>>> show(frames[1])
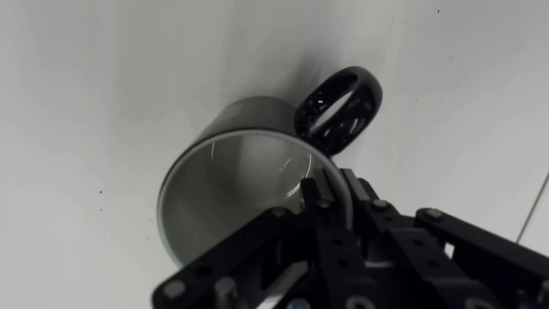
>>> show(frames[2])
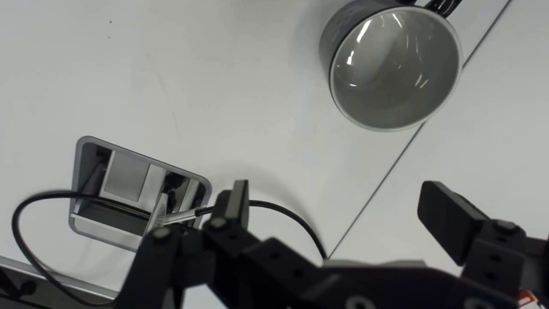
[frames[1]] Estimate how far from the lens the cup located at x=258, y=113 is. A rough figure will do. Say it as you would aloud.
Six inches.
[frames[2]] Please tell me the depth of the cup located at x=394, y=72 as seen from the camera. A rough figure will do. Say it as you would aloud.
Eleven inches.
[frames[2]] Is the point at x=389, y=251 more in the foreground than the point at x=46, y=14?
No.
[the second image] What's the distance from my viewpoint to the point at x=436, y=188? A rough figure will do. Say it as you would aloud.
Six inches.
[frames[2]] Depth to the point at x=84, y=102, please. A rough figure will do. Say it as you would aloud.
Thirteen inches.
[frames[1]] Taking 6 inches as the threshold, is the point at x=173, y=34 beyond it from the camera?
Yes.
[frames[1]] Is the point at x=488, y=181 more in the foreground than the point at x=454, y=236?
No.
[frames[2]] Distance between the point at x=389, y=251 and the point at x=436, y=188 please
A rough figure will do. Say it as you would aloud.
Eleven inches.
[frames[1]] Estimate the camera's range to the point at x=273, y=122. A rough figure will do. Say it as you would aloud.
Six inches.
